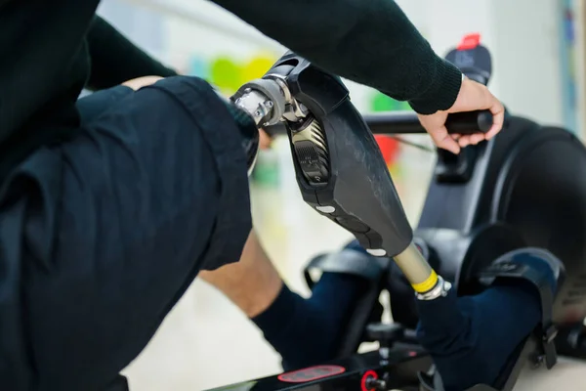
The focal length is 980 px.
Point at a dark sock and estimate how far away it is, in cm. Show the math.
Pixel: (311, 320)
Edges: (275, 349), (362, 279)
Span in the image = sqrt((362 - 275)^2 + (349 - 279)^2) = 112 px
True span: about 20.1 cm
Depth = focal length * true span / span in the image = 980 * 20.1 / 112 = 175.9 cm
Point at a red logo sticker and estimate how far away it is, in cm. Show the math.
Pixel: (311, 373)
Edges: (278, 378), (345, 369)
Span in the image = sqrt((345 - 278)^2 + (378 - 369)^2) = 68 px
True span: about 11.1 cm
Depth = focal length * true span / span in the image = 980 * 11.1 / 68 = 160.0 cm
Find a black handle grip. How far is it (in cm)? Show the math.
Pixel: (413, 122)
Edges: (265, 128), (491, 120)
Span in the image = sqrt((491 - 265)^2 + (128 - 120)^2) = 226 px
True span: about 40.9 cm
Depth = focal length * true span / span in the image = 980 * 40.9 / 226 = 177.4 cm
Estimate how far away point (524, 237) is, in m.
1.908
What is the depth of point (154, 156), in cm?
118.6
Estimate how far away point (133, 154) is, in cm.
118.0
